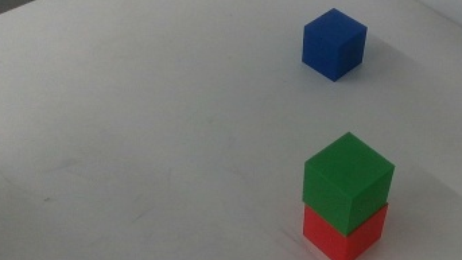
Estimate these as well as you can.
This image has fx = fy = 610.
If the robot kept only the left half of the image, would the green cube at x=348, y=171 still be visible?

no

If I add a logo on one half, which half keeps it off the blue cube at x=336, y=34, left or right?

left

